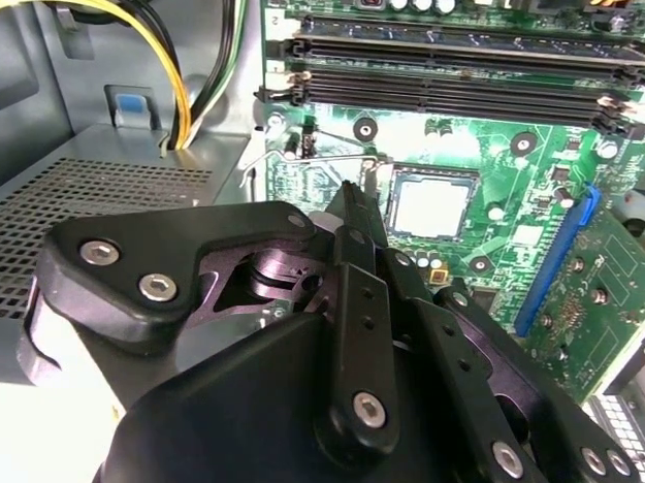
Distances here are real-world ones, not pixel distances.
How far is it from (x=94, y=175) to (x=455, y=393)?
0.546 ft

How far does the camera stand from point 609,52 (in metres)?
0.147

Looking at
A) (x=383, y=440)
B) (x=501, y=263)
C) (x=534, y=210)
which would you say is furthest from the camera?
(x=501, y=263)

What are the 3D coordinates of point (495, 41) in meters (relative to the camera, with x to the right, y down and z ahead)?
(0.064, -0.074, 0.148)

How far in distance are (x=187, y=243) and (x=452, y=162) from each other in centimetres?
15.4

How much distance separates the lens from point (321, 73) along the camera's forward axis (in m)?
0.179

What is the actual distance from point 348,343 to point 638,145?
0.191 m

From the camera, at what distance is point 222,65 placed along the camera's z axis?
0.579 feet

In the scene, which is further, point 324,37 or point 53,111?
point 53,111

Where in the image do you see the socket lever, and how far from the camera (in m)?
(333, 158), 0.207 m

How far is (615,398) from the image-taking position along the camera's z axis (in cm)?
27.5

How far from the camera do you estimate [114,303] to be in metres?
0.066

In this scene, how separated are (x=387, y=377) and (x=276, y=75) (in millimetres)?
137

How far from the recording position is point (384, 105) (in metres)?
0.184

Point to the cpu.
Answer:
(431,206)

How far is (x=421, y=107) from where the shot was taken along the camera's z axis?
0.182 metres

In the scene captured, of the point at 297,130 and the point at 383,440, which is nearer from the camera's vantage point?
the point at 383,440

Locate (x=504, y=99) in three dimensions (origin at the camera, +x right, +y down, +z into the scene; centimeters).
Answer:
(8.0, -6.3, 17.8)

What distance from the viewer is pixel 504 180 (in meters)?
0.206
